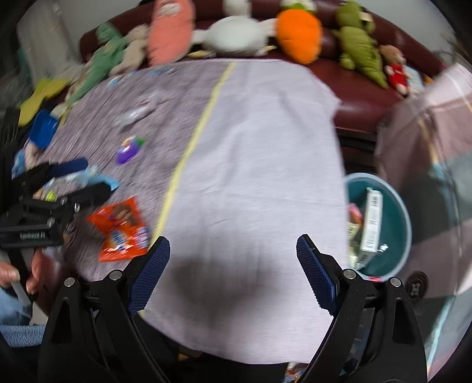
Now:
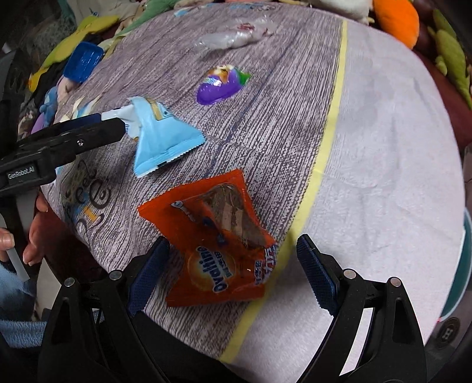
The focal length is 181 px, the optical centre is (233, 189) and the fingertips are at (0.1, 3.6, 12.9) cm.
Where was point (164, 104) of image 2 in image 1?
[100, 167]
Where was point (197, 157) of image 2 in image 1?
[114, 195]
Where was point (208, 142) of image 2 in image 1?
[120, 186]
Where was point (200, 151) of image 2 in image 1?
[116, 192]
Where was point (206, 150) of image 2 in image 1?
[119, 190]
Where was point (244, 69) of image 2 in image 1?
[143, 135]
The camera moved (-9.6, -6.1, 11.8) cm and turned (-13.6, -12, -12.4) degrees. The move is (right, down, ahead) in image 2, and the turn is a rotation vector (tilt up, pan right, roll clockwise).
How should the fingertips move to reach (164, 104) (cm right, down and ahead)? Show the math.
In image 1: (100, 167)
Lens distortion: too large to triangulate
Depth ≈ 19.1 cm
Right of the camera ≈ -8.5 cm
Down from the camera ≈ -10.4 cm
From the fingertips = (right, down, depth) - fingertips = (-8.5, -10.4, 19.1) - (0.1, 3.6, 12.9) = (-8.6, -14.0, 6.2) cm
Would the fingertips close on that exact spot? no
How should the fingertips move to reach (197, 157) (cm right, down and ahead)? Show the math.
In image 1: (114, 195)
Lens distortion: too large to triangulate
Depth ≈ 16.1 cm
Right of the camera ≈ -3.3 cm
Down from the camera ≈ -3.0 cm
From the fingertips = (right, down, depth) - fingertips = (-3.3, -3.0, 16.1) - (0.1, 3.6, 12.9) = (-3.4, -6.6, 3.2) cm
Would the fingertips close on that exact spot? no
